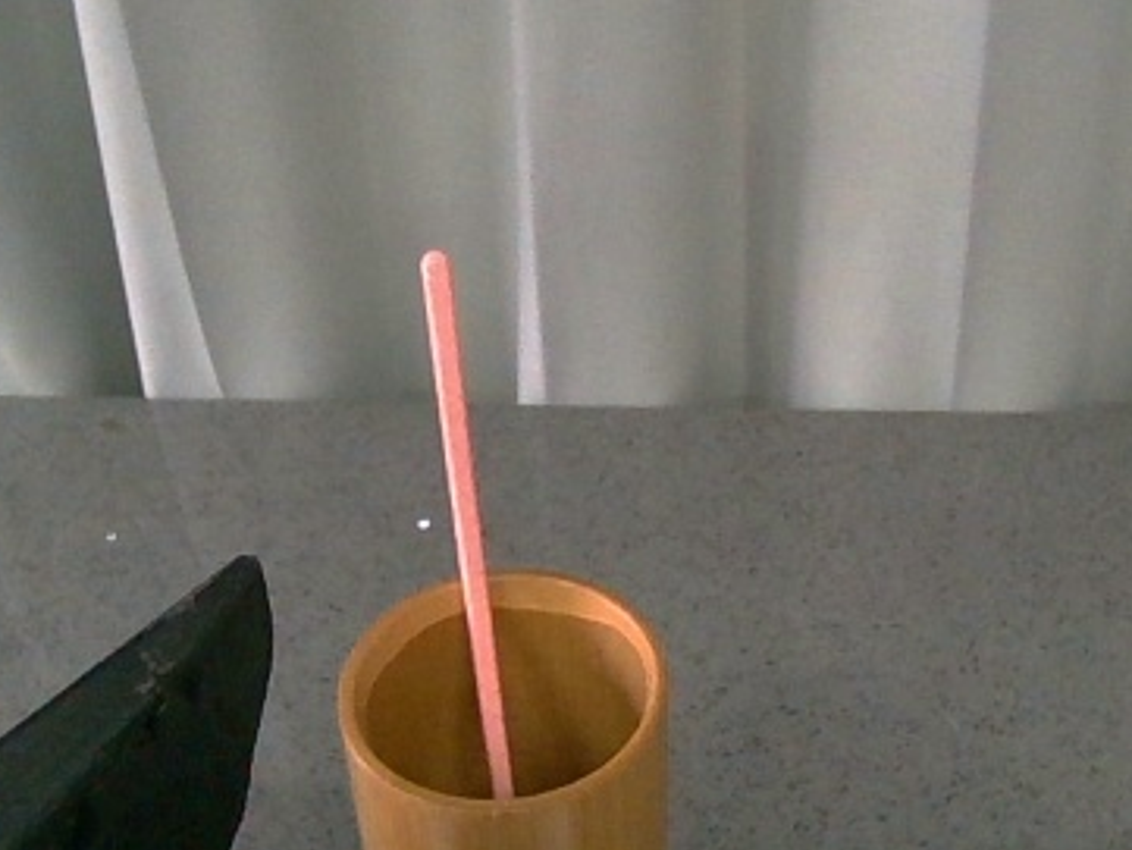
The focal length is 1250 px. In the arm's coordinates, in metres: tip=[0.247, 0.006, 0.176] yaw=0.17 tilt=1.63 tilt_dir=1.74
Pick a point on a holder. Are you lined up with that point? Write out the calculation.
Holder: pixel (503, 832)
Going straight down, the gripper lands: below the picture
Offset right in the picture ≈ -0.047 m
Offset up in the picture ≈ 0.119 m
Picture right, in the arm's axes = (cos(yaw), sin(yaw)) = (cos(0.17), sin(0.17)) = (0.986, 0.169)
Picture up, in the arm's axes = (-sin(yaw), cos(yaw)) = (-0.169, 0.986)
Move = offset right × picture right + offset up × picture up = -0.047 × (0.986, 0.169) + 0.119 × (-0.169, 0.986) = (-0.066, 0.109) m
Goal = tip + move = (0.247, 0.006) + (-0.066, 0.109) = (0.181, 0.115) m
Length of the move = √((-0.066)² + 0.109²) = 0.127 m
Lined up (within 0.02 m)? 0.127 ≥ 0.02, so no
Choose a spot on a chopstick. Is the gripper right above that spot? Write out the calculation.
Chopstick: pixel (465, 503)
Going straight down, the gripper lands: below the picture
Offset right in the picture ≈ -0.062 m
Offset up in the picture ≈ 0.192 m
Picture right, in the arm's axes = (cos(yaw), sin(yaw)) = (cos(0.17), sin(0.17)) = (0.986, 0.169)
Picture up, in the arm's axes = (-sin(yaw), cos(yaw)) = (-0.169, 0.986)
Move = offset right × picture right + offset up × picture up = -0.062 × (0.986, 0.169) + 0.192 × (-0.169, 0.986) = (-0.094, 0.179) m
Goal = tip + move = (0.247, 0.006) + (-0.094, 0.179) = (0.153, 0.185) m
Length of the move = √((-0.094)² + 0.179²) = 0.202 m
Lined up (within 0.02 m)? 0.202 ≥ 0.02, so no
